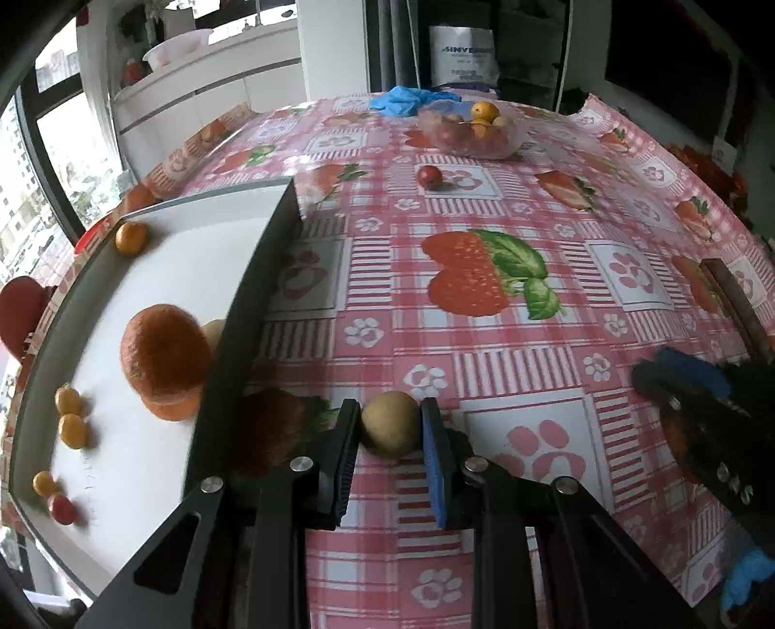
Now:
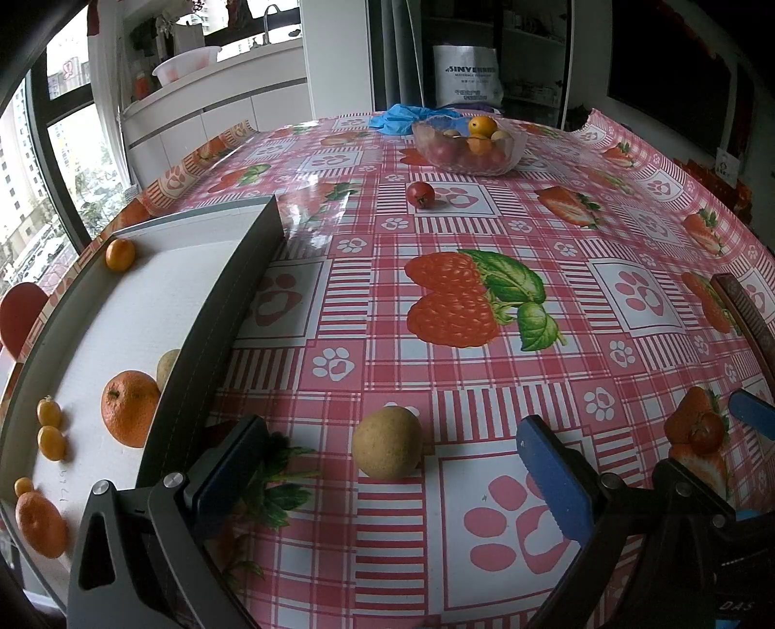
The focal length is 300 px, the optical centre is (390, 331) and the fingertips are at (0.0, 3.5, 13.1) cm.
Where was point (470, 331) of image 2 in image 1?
[483, 302]
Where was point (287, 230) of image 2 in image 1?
[303, 210]
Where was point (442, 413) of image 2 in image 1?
[463, 373]
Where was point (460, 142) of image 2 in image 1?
[465, 127]
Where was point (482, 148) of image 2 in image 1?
[486, 134]
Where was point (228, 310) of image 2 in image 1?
[261, 284]
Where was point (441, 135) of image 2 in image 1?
[446, 120]
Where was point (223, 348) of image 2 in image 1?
[256, 321]
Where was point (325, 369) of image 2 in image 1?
[357, 337]
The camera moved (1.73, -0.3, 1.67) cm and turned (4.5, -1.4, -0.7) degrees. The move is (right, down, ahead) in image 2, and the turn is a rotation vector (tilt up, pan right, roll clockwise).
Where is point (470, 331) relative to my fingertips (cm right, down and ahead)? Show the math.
Same point in image 1: (483, 302)
Lens distortion: too large to triangulate
Depth: about 14.7 cm
Right of the camera = (x - centre x) * depth / focal length = (470 - 390) * 14.7 / 300 = 3.9 cm
Down from the camera = (y - centre y) * depth / focal length = (331 - 331) * 14.7 / 300 = 0.0 cm
Offset = (right, down, depth) - fingertips = (3.9, 0.0, 14.7) - (0.0, 3.5, 13.1) = (3.9, -3.5, 1.6) cm
Would closing now pinch that exact spot? no
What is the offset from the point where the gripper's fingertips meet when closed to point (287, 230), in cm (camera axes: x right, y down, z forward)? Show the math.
Same point in image 1: (303, 210)
Lens distortion: too large to triangulate
Depth: about 22.0 cm
Right of the camera: about -8.3 cm
Down from the camera: about -8.1 cm
Offset = (right, down, depth) - fingertips = (-8.3, -8.1, 22.0) - (0.0, 3.5, 13.1) = (-8.3, -11.6, 8.9) cm
Would closing now pinch that exact spot? no
